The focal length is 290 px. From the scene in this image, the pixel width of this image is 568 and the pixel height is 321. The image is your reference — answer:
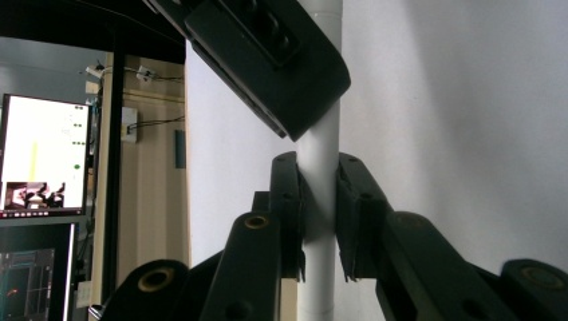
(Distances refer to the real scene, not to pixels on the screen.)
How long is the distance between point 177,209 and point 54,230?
875 mm

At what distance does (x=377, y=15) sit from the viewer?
0.524 feet

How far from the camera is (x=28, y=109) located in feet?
5.300

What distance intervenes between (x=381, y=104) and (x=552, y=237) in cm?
9.0

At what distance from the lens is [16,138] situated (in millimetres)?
1561

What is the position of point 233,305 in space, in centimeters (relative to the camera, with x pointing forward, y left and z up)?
(4.7, 0.8, -2.4)

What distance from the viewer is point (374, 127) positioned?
0.519 ft

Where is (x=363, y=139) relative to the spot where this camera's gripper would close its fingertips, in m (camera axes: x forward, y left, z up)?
(0.051, -0.035, 0.019)

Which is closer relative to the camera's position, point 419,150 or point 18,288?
point 419,150

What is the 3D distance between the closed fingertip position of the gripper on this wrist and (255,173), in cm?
16.7

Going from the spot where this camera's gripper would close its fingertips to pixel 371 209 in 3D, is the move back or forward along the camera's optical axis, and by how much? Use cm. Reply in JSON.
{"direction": "back", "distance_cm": 4.0}

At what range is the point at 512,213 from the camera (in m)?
0.104

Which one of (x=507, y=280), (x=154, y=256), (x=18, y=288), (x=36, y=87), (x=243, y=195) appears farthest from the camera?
(x=36, y=87)

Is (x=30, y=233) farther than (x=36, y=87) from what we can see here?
No

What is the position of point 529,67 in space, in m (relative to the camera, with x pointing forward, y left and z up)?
(0.101, -0.086, 0.033)

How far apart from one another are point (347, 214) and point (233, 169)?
0.250 meters

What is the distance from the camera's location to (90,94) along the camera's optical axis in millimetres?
1832

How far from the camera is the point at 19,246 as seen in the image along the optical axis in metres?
1.612

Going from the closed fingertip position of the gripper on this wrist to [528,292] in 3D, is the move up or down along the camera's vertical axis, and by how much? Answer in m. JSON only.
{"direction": "down", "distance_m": 0.016}

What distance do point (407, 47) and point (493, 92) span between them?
4.8 cm

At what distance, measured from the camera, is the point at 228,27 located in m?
0.075

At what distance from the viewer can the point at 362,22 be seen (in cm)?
16.9

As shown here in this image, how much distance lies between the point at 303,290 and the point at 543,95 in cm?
10.3

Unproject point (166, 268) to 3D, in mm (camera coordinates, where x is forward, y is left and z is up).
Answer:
(60, 25, -22)

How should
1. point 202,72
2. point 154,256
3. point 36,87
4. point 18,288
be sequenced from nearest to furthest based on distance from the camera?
point 202,72 < point 154,256 < point 18,288 < point 36,87

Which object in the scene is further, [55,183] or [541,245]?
[55,183]

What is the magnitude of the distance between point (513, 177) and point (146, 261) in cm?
145.8
